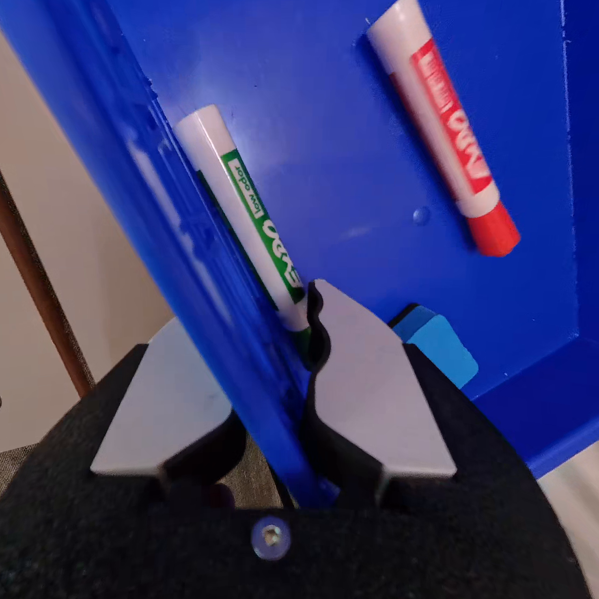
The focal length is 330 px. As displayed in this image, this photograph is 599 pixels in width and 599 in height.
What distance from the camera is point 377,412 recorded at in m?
0.074

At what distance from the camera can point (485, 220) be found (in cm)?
16.7

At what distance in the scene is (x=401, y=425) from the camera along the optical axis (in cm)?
7.1

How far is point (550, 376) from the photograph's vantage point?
21.9cm

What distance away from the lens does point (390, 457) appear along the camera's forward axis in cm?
6.4

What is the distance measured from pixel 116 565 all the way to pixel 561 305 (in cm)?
26.1

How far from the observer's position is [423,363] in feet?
0.290

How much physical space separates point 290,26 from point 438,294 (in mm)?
143

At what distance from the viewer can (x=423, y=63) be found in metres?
0.133

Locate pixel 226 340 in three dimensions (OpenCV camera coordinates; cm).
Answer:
(-1.5, 0.8, 6.3)

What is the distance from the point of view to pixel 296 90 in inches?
5.36

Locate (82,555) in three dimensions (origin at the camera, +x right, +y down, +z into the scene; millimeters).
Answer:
(-32, 37, 43)

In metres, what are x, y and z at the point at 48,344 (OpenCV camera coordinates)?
(-0.218, 0.039, 0.262)

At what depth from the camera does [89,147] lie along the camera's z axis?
0.047 metres
